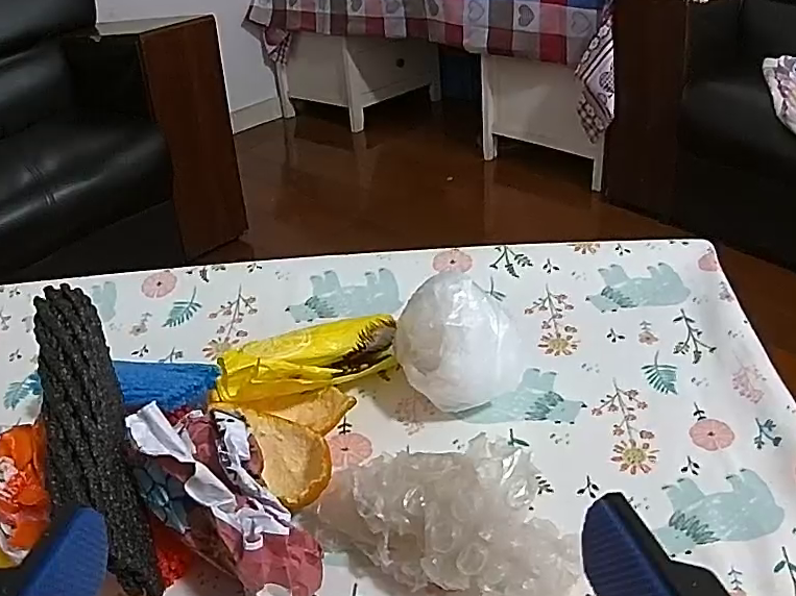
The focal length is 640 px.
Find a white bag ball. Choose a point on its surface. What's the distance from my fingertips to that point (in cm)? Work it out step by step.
Where the fingertips would meet: at (348, 503), depth ≈ 12.9 cm
White bag ball: at (462, 342), depth ≈ 26.3 cm
Forward = object depth - fingertip depth = 26.3 - 12.9 = 13.4 cm
Right of the fingertips ≈ 4.8 cm
Down from the fingertips ≈ -3.0 cm
Distance = sqrt(forward^2 + right^2 + down^2) = sqrt(13.4^2 + 4.8^2 + (-3.0)^2) = 14.5 cm
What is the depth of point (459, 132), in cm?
201.4
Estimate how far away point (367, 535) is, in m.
0.224
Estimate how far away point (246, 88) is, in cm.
220.3
